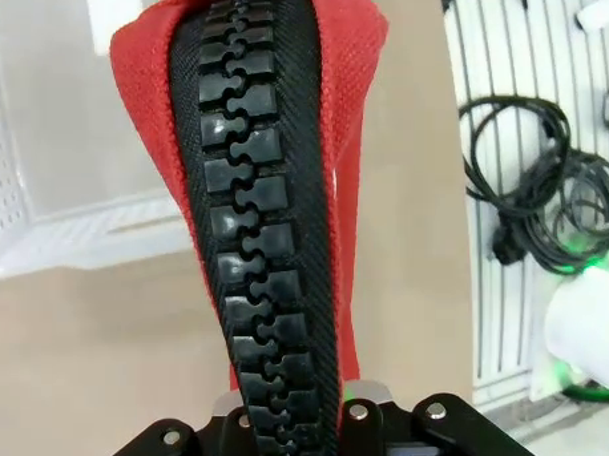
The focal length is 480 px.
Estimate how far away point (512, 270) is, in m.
0.512
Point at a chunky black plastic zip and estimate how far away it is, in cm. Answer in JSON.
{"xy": [262, 321], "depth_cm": 7.6}
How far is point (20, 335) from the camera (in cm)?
33.3
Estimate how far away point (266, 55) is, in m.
0.073
